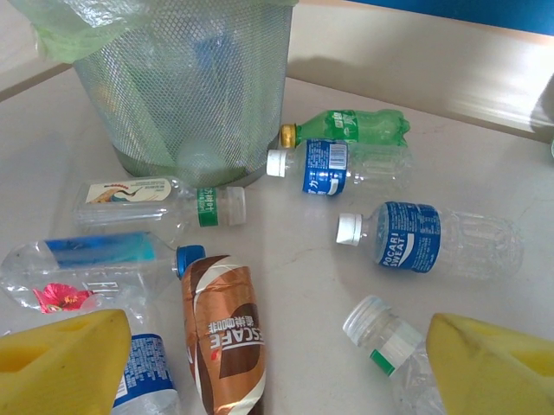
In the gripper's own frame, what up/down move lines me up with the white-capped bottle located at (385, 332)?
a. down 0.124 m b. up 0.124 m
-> a
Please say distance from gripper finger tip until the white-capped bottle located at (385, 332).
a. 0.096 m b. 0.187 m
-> b
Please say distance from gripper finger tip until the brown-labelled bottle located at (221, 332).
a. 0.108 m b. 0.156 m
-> b
